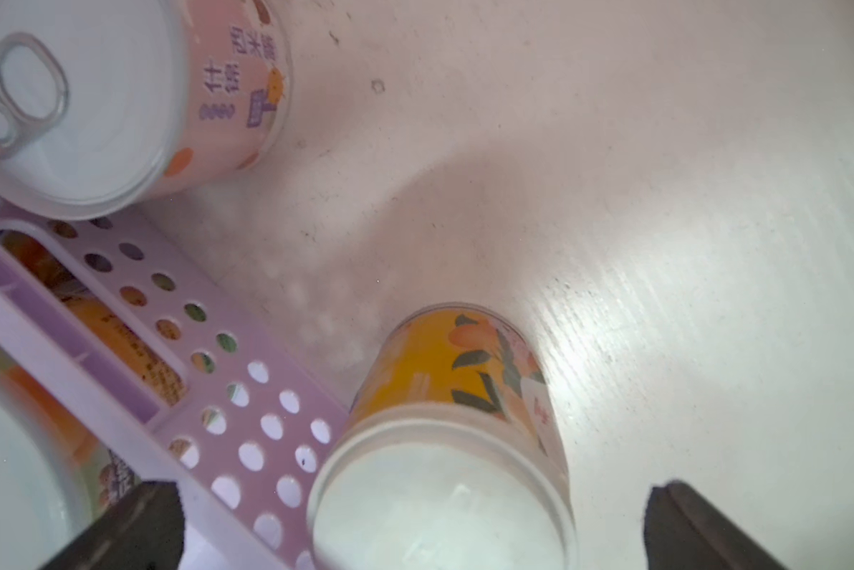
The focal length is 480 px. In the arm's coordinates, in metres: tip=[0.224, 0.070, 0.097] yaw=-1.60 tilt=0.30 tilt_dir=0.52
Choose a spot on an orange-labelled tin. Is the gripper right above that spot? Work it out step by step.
Orange-labelled tin: at (450, 478)
Where the gripper would land: (436, 460)
Error right in the picture: about 0.003 m
Error up in the picture: about -0.004 m
Picture right, in the arm's axes = (cos(yaw), sin(yaw)) = (cos(-1.60), sin(-1.60)) = (-0.029, -1.000)
Picture up, in the arm's axes = (-sin(yaw), cos(yaw)) = (1.000, -0.029)
Move = error right * picture right + error up * picture up = 0.003 * (-0.029, -1.000) + (-0.004) * (1.000, -0.029) = (-0.004, -0.003) m
Target = tip + move = (0.224, 0.070) + (-0.004, -0.003) = (0.220, 0.067) m
Distance to move = sqrt((-0.004)^2 + (-0.003)^2) = 0.005 m
Lined up (within 0.02 m)? 0.005 < 0.02, so yes
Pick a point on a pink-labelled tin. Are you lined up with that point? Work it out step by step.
Pink-labelled tin: at (55, 45)
Where the gripper would land: (436, 460)
Error right in the picture: about -0.098 m
Error up in the picture: about 0.087 m
Picture right, in the arm's axes = (cos(yaw), sin(yaw)) = (cos(-1.60), sin(-1.60)) = (-0.029, -1.000)
Picture up, in the arm's axes = (-sin(yaw), cos(yaw)) = (1.000, -0.029)
Move = error right * picture right + error up * picture up = -0.098 * (-0.029, -1.000) + 0.087 * (1.000, -0.029) = (0.090, 0.095) m
Target = tip + move = (0.224, 0.070) + (0.090, 0.095) = (0.314, 0.165) m
Distance to move = sqrt(0.090^2 + 0.095^2) = 0.131 m
Lined up (within 0.02 m)? 0.131 >= 0.02, so no
